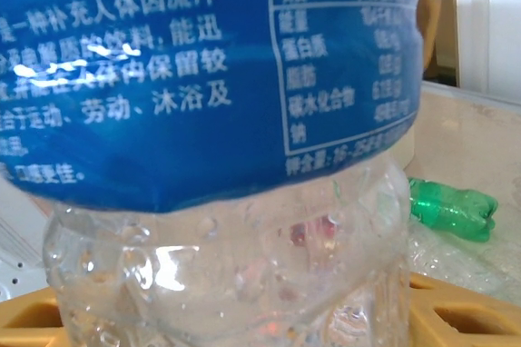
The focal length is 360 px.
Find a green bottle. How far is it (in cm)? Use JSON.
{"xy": [443, 207], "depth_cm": 44.2}
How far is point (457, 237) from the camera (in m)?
0.446
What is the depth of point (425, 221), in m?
0.458
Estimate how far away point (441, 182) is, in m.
0.537
